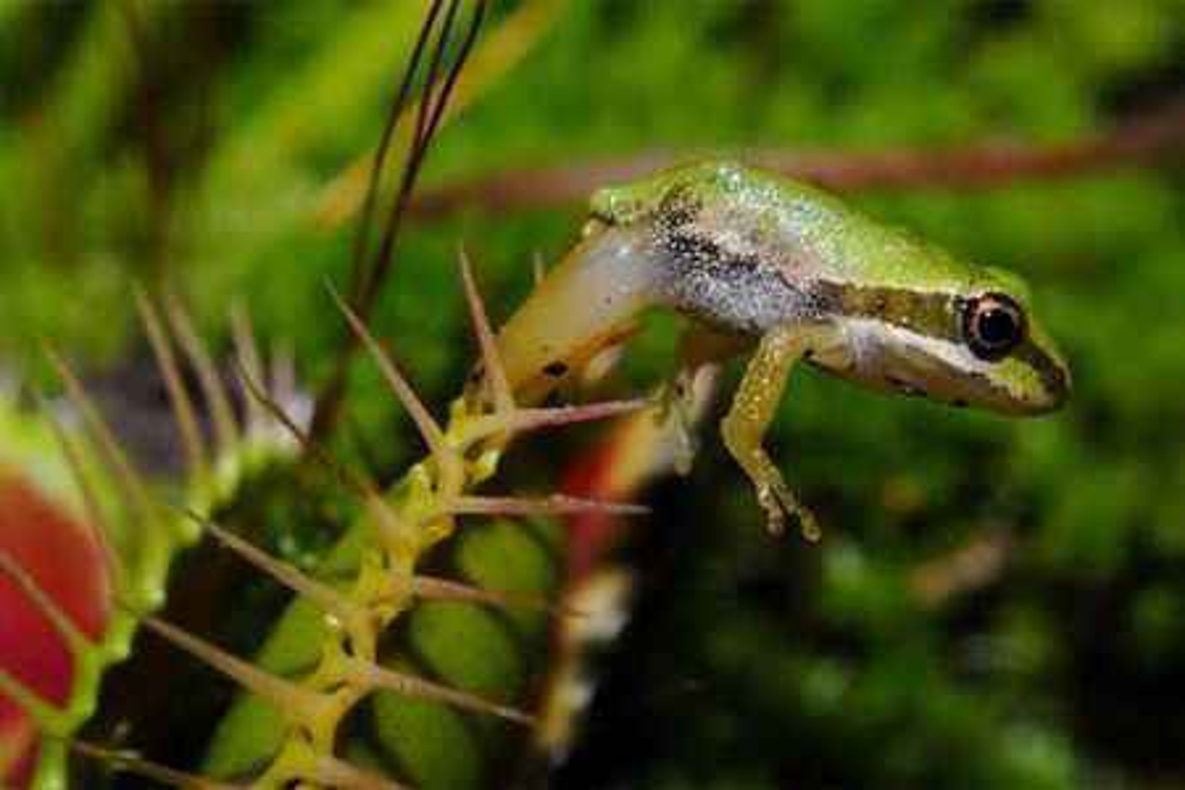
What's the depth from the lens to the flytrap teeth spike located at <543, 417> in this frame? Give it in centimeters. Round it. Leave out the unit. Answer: 12
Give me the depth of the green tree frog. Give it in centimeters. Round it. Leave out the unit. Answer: 12
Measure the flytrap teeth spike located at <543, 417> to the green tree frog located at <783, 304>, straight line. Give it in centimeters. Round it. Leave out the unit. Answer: 1
